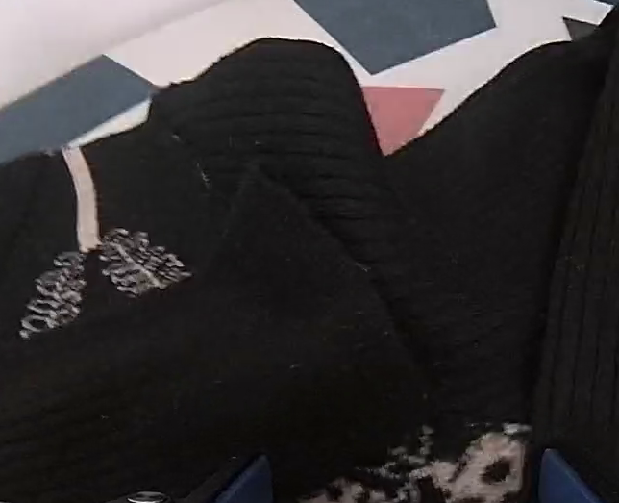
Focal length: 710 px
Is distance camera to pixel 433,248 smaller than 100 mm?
No
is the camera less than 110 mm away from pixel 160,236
No
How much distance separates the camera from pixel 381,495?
Approximately 165 mm.
